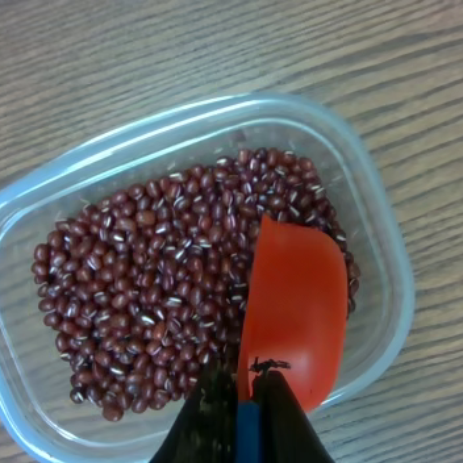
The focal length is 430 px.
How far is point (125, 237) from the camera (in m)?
0.175
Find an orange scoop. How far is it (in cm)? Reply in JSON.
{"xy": [295, 320], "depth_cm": 12.2}
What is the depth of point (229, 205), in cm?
17.9
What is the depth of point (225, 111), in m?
0.146
